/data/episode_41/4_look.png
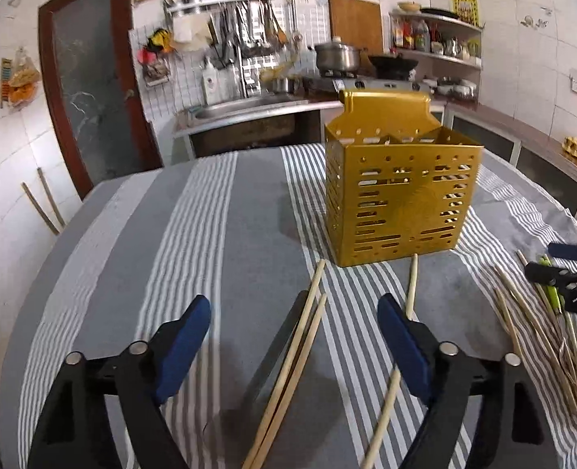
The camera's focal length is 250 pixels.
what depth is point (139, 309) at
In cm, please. The distance between the lens and point (139, 309) is 21.4 cm.
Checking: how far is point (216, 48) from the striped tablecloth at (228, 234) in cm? The estimated distance from the striped tablecloth at (228, 234) to point (216, 48) is 130.3 cm.
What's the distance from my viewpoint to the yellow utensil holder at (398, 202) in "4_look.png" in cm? The yellow utensil holder at (398, 202) in "4_look.png" has a depth from the camera of 20.8 cm.
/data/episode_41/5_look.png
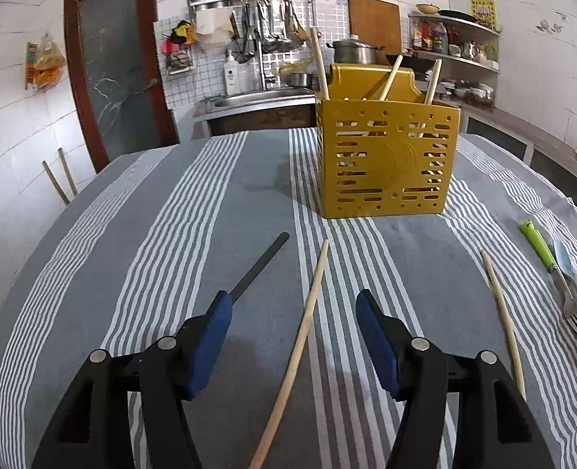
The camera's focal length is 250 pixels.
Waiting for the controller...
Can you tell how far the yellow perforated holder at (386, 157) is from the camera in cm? Measured from the camera, the yellow perforated holder at (386, 157) is 22.8 cm away.
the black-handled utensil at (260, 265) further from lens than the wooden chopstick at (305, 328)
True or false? true
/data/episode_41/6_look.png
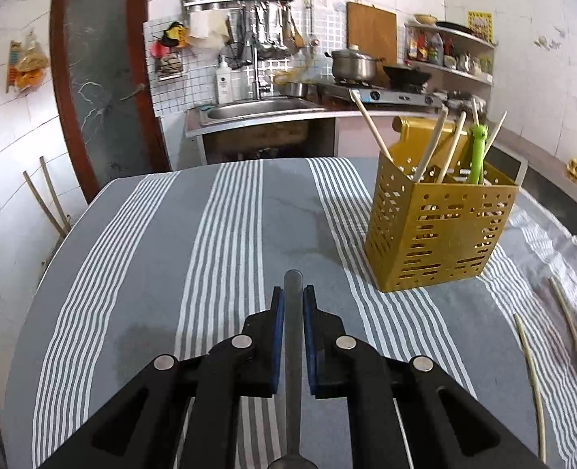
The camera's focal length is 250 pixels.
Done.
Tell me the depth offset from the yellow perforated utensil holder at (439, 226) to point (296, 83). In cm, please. The front-to-back separation from the yellow perforated utensil holder at (439, 226) back to point (296, 83) is 104.0 cm.
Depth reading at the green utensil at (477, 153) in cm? The green utensil at (477, 153) has a depth from the camera of 21.7 cm.
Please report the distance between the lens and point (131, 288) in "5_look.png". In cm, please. Point (131, 288) in "5_look.png" appears at a camera distance of 20.6 cm.
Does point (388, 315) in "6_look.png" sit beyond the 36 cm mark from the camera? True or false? false
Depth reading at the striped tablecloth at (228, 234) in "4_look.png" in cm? The striped tablecloth at (228, 234) in "4_look.png" is at a depth of 29.6 cm.
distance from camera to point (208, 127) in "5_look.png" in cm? Point (208, 127) in "5_look.png" has a depth from the camera of 89.8 cm.
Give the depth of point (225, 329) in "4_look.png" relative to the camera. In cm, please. The range from the camera to point (225, 329) in "4_look.png" is 19.9 cm.
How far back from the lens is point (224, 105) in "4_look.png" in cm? The distance between the camera and point (224, 105) in "4_look.png" comes out to 110.4 cm.
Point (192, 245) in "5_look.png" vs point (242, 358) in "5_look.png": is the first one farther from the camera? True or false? true
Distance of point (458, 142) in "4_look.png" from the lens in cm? Point (458, 142) in "4_look.png" lies at roughly 21.4 cm from the camera.
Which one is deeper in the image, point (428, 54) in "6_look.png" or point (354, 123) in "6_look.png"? Of point (354, 123) in "6_look.png" and point (428, 54) in "6_look.png", the one sitting further away is point (428, 54) in "6_look.png".
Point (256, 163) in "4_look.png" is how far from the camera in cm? Point (256, 163) in "4_look.png" has a depth from the camera of 45.1 cm.
